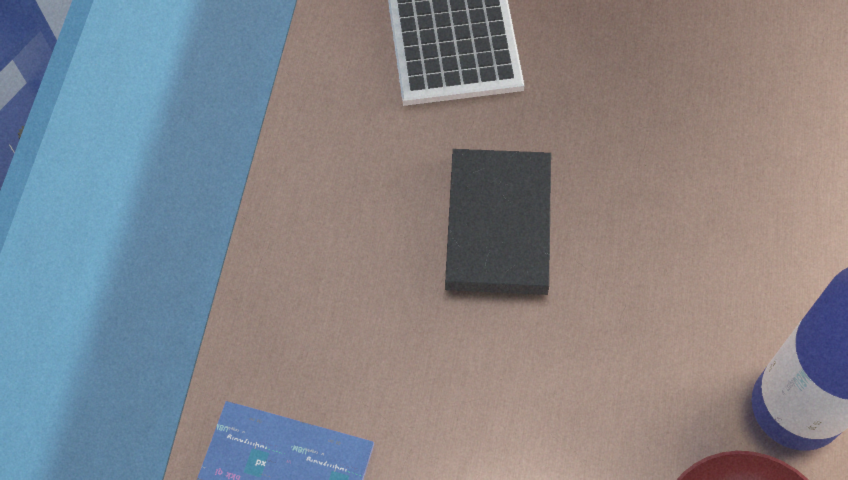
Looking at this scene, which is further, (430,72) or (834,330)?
(430,72)

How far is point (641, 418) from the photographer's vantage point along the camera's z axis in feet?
3.582

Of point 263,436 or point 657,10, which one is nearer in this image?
point 263,436

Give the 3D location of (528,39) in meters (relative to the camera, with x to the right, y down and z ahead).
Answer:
(0.114, -0.219, 1.274)

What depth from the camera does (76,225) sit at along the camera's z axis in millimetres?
1135

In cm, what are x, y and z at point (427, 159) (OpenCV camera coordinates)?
(0.4, -8.4, 121.4)

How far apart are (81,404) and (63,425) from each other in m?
0.044

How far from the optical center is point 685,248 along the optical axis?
1.164 m

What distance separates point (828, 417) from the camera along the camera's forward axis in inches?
38.62

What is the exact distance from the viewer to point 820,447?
107.4 centimetres

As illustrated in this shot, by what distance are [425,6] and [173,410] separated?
0.653 m

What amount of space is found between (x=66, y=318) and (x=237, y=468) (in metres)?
0.236

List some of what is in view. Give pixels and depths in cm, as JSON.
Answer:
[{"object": "box", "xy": [499, 222], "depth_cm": 115.6}]

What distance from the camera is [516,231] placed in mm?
1152

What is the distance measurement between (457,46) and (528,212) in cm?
21.4

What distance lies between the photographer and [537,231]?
1.151 meters

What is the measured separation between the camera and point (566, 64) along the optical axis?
49.58 inches

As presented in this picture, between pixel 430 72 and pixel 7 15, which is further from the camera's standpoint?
pixel 7 15
